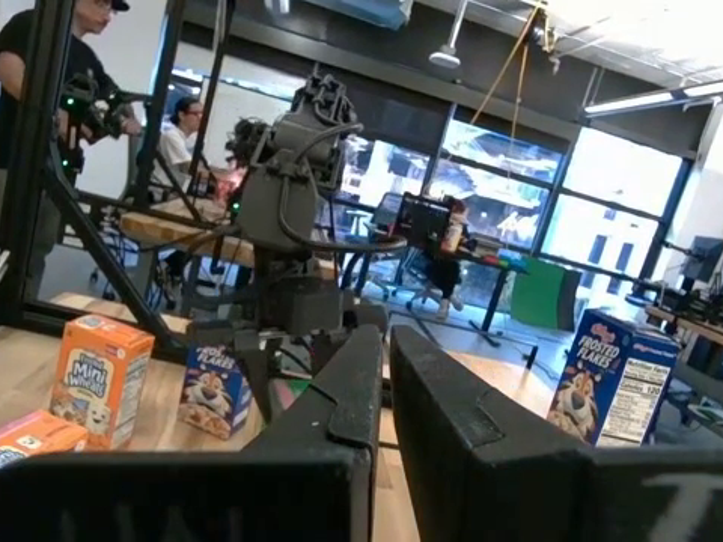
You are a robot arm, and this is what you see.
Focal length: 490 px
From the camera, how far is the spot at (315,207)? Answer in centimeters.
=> 37.9cm
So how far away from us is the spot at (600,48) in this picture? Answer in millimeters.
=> 4391mm
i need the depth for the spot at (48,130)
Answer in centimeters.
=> 63.5cm
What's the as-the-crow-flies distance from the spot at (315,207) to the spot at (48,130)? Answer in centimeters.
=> 48.0cm
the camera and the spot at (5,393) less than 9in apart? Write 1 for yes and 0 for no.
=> 0
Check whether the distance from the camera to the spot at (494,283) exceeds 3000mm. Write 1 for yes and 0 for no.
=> 1
